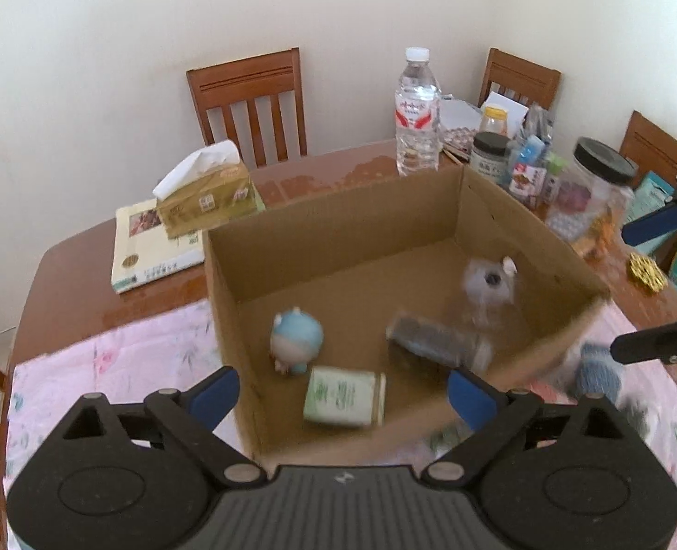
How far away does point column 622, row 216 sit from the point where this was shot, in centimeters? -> 36.0 centimeters from the camera.
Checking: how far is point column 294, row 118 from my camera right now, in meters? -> I'd estimate 1.154 meters.
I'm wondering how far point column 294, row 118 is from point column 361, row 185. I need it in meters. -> The distance is about 0.973 meters.
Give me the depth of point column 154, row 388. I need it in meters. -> 0.292 meters or so.
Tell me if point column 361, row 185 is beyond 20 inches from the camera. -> No
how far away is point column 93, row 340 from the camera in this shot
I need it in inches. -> Close to 12.9 inches.
